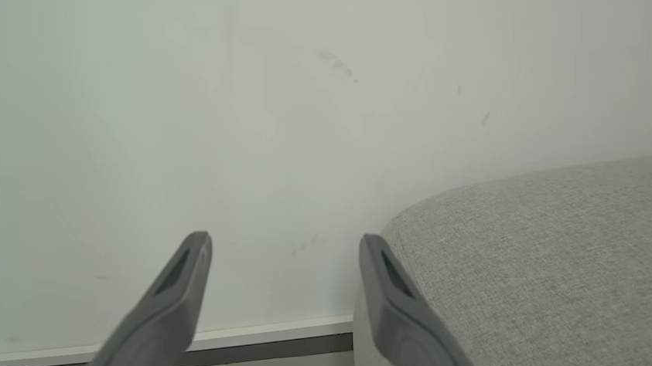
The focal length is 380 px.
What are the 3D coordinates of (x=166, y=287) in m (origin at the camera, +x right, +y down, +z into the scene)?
(-0.038, 0.024, 0.084)

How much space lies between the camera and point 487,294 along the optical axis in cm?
21.6

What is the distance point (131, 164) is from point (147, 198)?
0.156 feet

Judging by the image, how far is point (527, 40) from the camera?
0.416 m

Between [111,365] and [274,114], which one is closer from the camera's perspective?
[111,365]

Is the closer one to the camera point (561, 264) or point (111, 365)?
point (111, 365)

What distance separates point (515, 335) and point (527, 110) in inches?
12.98

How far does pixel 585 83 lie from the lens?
44.2 centimetres

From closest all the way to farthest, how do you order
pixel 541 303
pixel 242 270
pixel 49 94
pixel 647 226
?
pixel 541 303, pixel 647 226, pixel 49 94, pixel 242 270

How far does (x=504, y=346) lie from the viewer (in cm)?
18.6

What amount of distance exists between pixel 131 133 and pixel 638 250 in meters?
0.449

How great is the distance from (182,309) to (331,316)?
0.512m

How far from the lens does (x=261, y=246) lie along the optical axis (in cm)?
49.4

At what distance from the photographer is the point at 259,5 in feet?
1.232

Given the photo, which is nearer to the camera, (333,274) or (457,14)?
(457,14)

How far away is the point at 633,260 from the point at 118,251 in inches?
20.49

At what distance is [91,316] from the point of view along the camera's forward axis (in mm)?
520

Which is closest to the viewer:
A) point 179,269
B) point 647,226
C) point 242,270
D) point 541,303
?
point 179,269

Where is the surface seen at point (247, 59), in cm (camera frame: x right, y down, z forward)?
(-8.4, -12.7, 39.5)

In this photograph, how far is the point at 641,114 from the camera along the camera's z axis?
463mm

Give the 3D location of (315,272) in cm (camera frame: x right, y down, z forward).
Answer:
(-1.7, 12.6, 52.2)

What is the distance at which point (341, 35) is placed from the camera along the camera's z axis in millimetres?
395

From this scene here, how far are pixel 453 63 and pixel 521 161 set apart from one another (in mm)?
152
